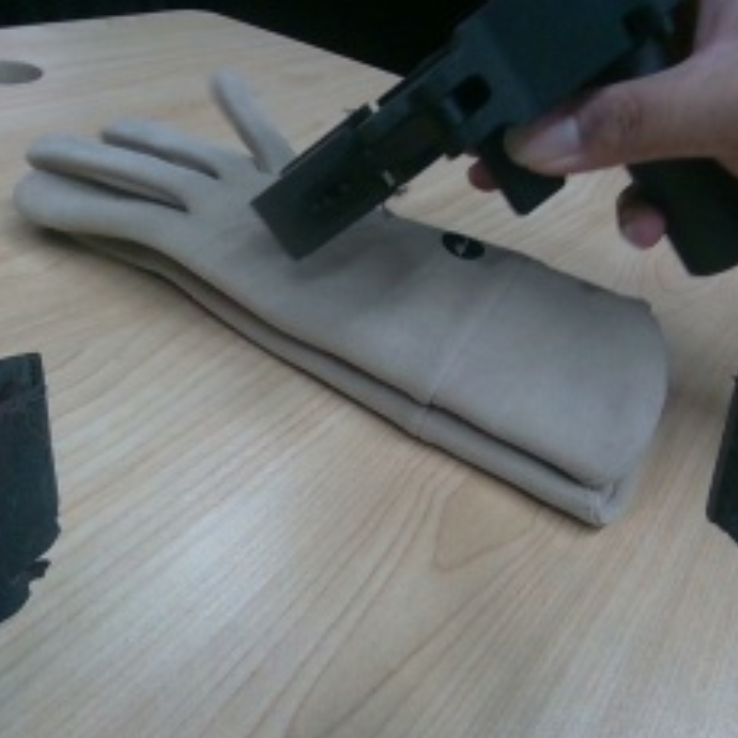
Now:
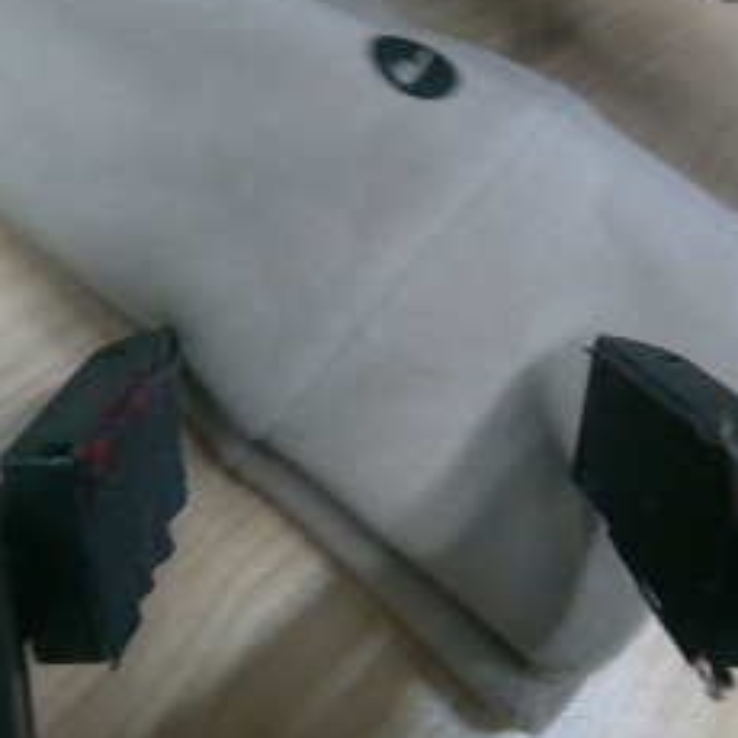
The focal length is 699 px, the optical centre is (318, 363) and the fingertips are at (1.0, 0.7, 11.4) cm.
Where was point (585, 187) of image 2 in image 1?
[551, 287]
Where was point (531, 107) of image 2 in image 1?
[517, 258]
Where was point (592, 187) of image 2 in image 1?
[554, 287]
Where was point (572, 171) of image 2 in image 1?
[542, 281]
